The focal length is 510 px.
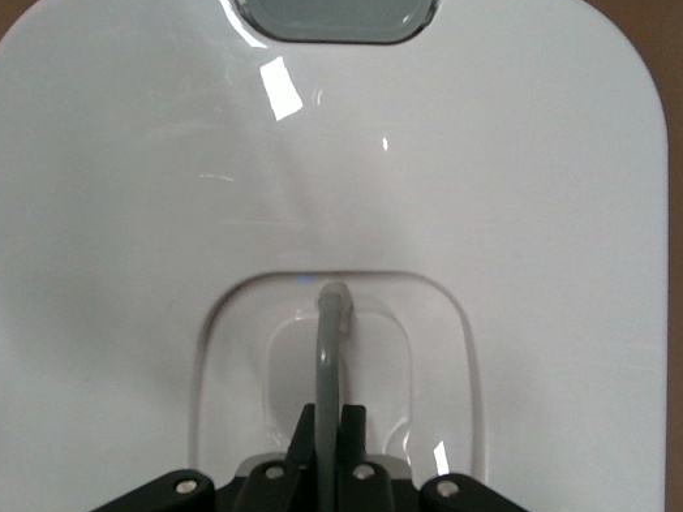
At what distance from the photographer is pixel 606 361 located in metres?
0.161

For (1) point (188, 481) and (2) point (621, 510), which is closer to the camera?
(1) point (188, 481)

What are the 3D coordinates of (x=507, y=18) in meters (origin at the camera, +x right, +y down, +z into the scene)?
(0.053, -0.075, 0.158)

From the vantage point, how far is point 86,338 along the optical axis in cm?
16.3

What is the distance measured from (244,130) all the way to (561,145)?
0.101 metres

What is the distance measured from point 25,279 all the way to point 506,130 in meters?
0.159

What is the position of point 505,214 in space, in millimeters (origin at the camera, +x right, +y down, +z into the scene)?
(52, -13, 160)

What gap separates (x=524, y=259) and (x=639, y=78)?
0.230 feet

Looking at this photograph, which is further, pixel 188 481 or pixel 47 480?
pixel 47 480

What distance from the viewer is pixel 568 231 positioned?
15.9 cm

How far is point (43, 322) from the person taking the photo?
0.162 m

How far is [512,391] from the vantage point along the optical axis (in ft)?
0.525

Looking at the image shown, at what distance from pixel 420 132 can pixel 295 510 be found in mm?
113

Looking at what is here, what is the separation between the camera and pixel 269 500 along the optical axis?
0.104m

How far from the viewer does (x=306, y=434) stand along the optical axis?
0.462 feet

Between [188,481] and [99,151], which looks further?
[99,151]

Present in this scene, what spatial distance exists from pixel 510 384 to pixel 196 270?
4.22 inches

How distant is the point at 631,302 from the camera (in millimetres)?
161

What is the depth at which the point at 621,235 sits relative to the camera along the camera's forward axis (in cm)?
16.0

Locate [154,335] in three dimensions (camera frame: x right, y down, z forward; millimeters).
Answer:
(-60, 25, 163)

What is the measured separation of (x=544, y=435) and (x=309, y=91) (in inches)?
5.27
